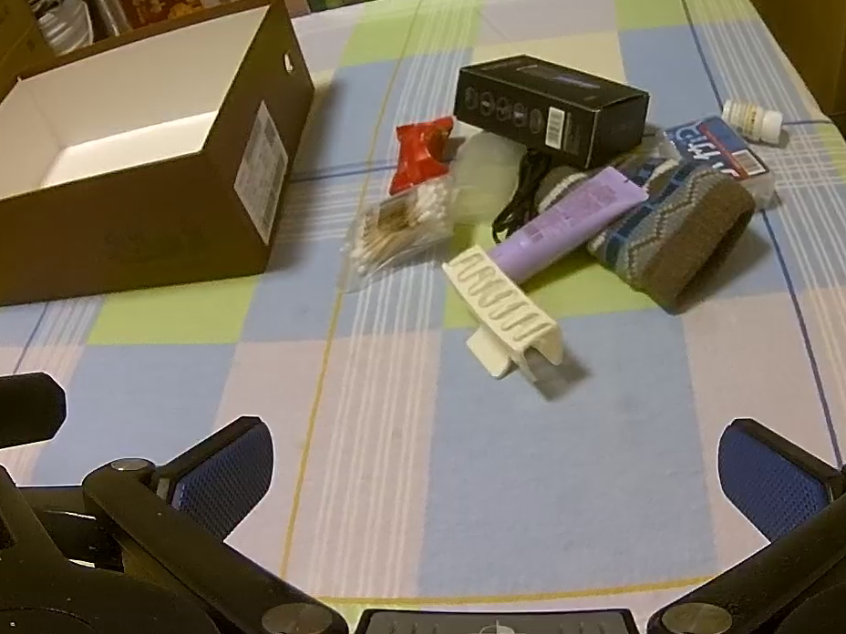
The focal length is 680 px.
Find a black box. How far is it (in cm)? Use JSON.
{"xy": [576, 117], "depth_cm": 46.3}
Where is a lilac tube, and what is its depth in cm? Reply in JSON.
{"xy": [606, 195], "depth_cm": 44.2}
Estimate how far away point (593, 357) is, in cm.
39.7
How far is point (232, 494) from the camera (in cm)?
10.5
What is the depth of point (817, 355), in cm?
36.8
